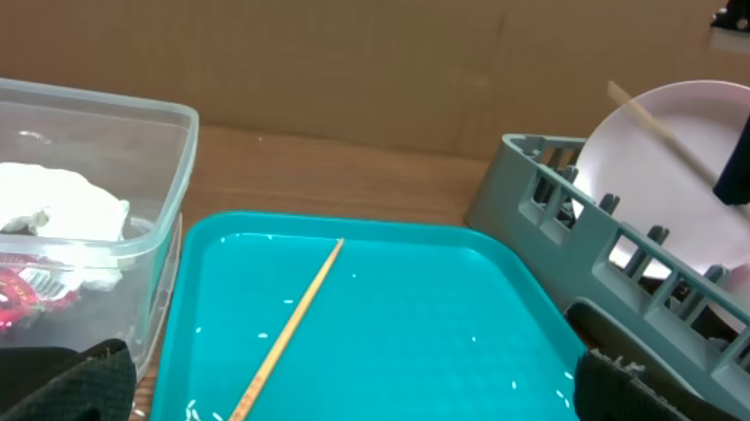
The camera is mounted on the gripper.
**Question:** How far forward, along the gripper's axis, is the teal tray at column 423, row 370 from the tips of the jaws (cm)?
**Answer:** 16.1

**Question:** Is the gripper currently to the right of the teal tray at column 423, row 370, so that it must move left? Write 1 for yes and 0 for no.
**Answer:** 0

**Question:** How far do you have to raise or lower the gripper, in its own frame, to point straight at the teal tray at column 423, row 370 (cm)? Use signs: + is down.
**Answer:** 16.9

